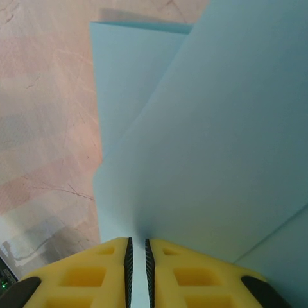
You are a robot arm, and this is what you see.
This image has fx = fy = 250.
Using depth, how far is the blue paper seen at (223, 128) from the surface at (112, 229) (centimeters)? Round it. Answer: 7 centimeters or so.
Using depth, how far is the surface at (92, 202) from the surface at (252, 100) (centimeters)? Round it. Answer: 8 centimeters or so.
Using depth, how far is the surface at (119, 198) from the surface at (35, 83) (centimeters)? Round it. Answer: 6 centimeters or so.
Which is nearer in depth, the blue paper seen at (223, 128) or the surface at (112, 229)? Answer: The nearer one is the blue paper seen at (223, 128).
